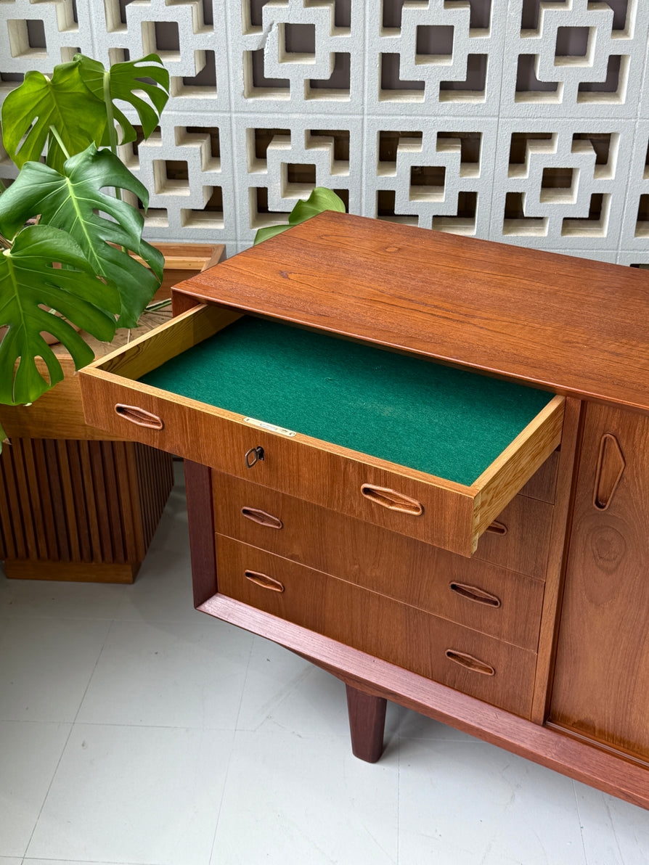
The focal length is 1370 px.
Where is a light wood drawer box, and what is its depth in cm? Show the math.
Position in the image: (308, 453)
Edges: (80, 377), (509, 498)
Apparent size = √((509 − 80)² + (498 − 377)²) = 446 px
Physical size ≈ 49.4 cm
Depth = focal length × physical size / apparent size = 1370 × 49.4 / 446 = 151.7 cm
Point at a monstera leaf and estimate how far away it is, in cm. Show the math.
Position in the image: (129, 90)
Edges: (75, 55), (162, 111)
Apparent size = √((162 − 75)² + (111 − 55)²) = 103 px
Physical size ≈ 15.3 cm
Depth = focal length × physical size / apparent size = 1370 × 15.3 / 103 = 203.5 cm
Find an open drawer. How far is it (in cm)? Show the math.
Position in the image: (328, 422)
Edges: (82, 370), (536, 467)
Apparent size = √((536 − 82)² + (467 − 370)²) = 464 px
Physical size ≈ 53.8 cm
Depth = focal length × physical size / apparent size = 1370 × 53.8 / 464 = 158.8 cm
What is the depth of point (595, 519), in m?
1.612
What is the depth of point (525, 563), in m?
1.671
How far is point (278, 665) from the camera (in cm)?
217.6
